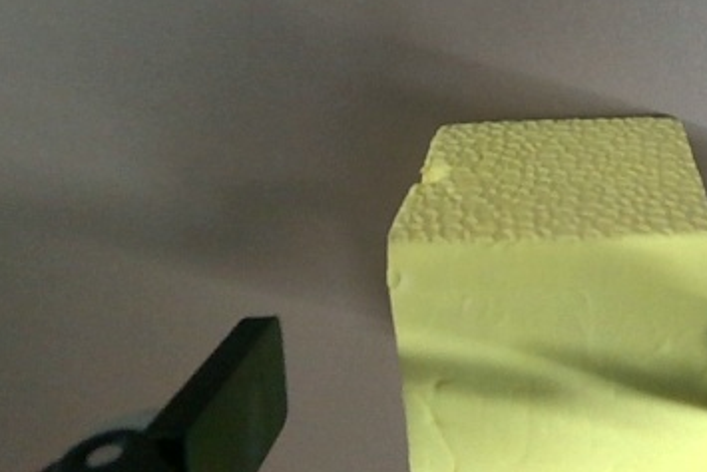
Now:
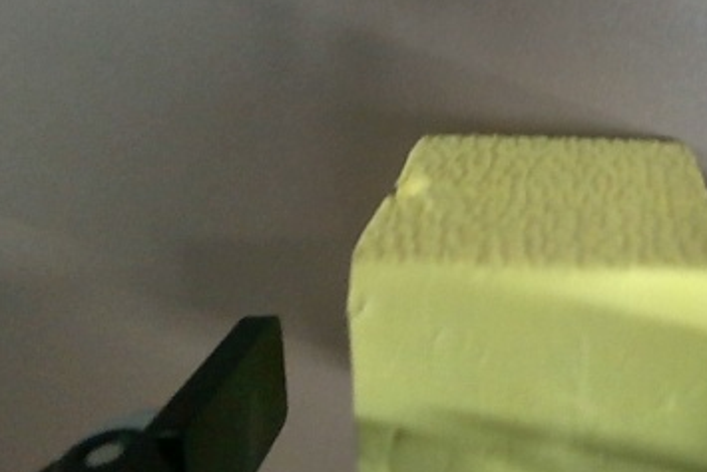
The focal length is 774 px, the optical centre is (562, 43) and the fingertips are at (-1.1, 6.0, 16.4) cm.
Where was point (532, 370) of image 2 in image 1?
[546, 326]
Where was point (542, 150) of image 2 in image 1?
[548, 132]
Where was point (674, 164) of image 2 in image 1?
[665, 138]
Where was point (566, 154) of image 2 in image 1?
[570, 135]
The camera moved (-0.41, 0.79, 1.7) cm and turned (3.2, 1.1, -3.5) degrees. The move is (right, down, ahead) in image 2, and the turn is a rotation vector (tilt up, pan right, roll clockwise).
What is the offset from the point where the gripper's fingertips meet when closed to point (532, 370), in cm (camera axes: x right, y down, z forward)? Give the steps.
Match in image 1: (546, 326)
Lens distortion: small
Corrected for the turn = (546, 326) rotated by (-3.2, -1.1, 3.5) degrees = (512, 374)
Shift in x = 512 - 532 = -20 px
Pixels from centre = 512 - 562 = -50 px
Depth = (focal length × move right - pixels from centre × move ahead) / shift = (774 × (-0.41) - (-50) × 1.7) / (-20) = (-317.34 - (-85)) / (-20) = -232.34 / (-20) = 11.6 cm
Right of the camera = (x - centre x) × depth / focal length = (532 - 562) × 11.6 / 774 = -0.4 cm
Down from the camera = (y - centre y) × depth / focal length = (370 - 43) × 11.6 / 774 = 4.9 cm
Offset = (right, down, depth) - fingertips = (-0.4, 4.9, 11.6) - (-1.1, 6.0, 16.4) = (0.7, -1.1, -4.8) cm
Would the fingertips close on that exact spot? maybe
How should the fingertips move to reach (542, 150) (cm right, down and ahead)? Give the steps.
Match in image 1: (548, 132)
Lens distortion: small
Corrected for the turn = (548, 132) rotated by (-3.2, -1.1, 3.5) degrees = (526, 175)
Shift in y = 175 - 150 = 25 px
Pixels from centre = 175 - 43 = 132 px
Depth = (focal length × move down - pixels from centre × move ahead) / shift = (774 × 0.79 - 132 × 1.7) / 25 = (611.46 - 224.4) / 25 = 387.06 / 25 = 15.5 cm
Right of the camera = (x - centre x) × depth / focal length = (542 - 562) × 15.5 / 774 = -0.4 cm
Down from the camera = (y - centre y) × depth / focal length = (150 - 43) × 15.5 / 774 = 2.1 cm
Offset = (right, down, depth) - fingertips = (-0.4, 2.1, 15.5) - (-1.1, 6.0, 16.4) = (0.7, -3.9, -0.9) cm
Would the fingertips close on that exact spot? no
